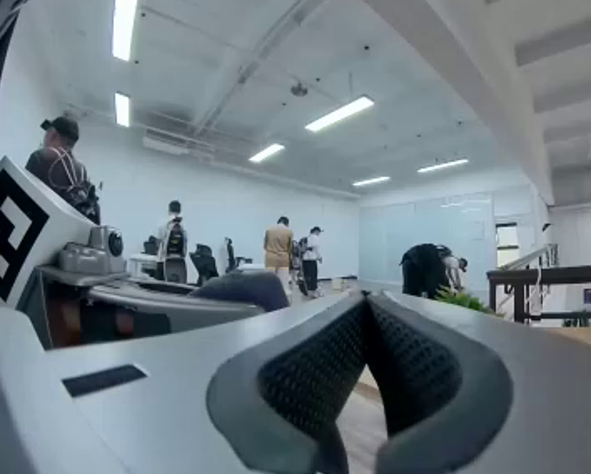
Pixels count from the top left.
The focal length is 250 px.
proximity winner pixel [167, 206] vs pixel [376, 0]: Pixel [376, 0]
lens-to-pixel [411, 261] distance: 2.47 m
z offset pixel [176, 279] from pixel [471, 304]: 2.92 m
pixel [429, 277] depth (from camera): 2.44 m
